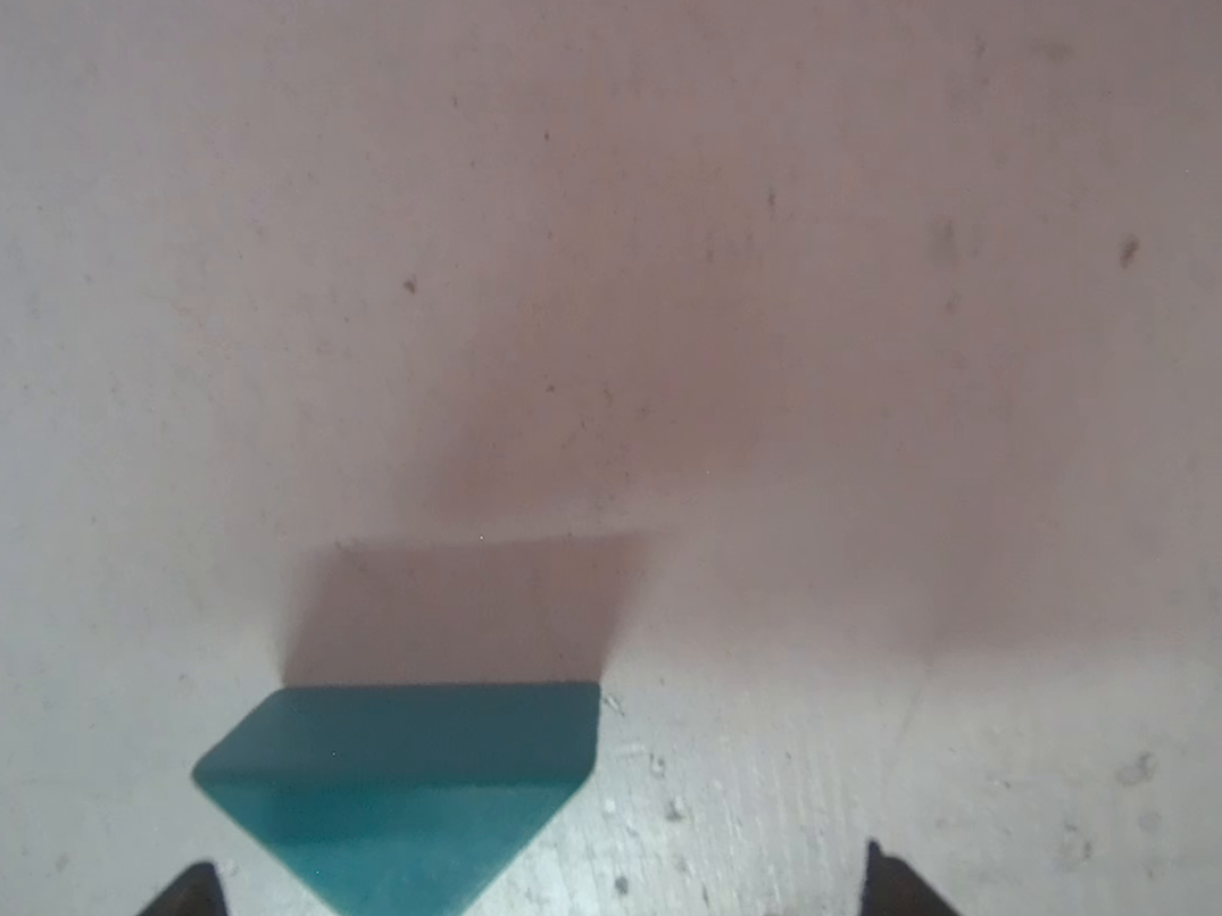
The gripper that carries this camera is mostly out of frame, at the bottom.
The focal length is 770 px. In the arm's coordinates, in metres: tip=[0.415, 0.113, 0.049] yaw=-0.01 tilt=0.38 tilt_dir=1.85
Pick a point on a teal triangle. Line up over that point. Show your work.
Teal triangle: pixel (392, 814)
Going straight down, the gripper lands at: (584, 763)
Offset right in the picture ≈ -0.024 m
Offset up in the picture ≈ 0.006 m (measured parallel to the ground, though from here the point appears below the landing spot)
Picture right, in the arm's axes = (cos(yaw), sin(yaw)) = (cos(-0.01), sin(-0.01)) = (1.000, -0.010)
Picture up, in the arm's axes = (-sin(yaw), cos(yaw)) = (0.010, 1.000)
Move = offset right × picture right + offset up × picture up = -0.024 × (1.000, -0.010) + 0.006 × (0.010, 1.000) = (-0.024, 0.006) m
New position = tip + move = (0.415, 0.113) + (-0.024, 0.006) = (0.391, 0.119) m
Distance to move = √((-0.024)² + 0.006²) = 0.025 m
Lined up already (within 0.02 m)? 0.025 ≥ 0.02, so no
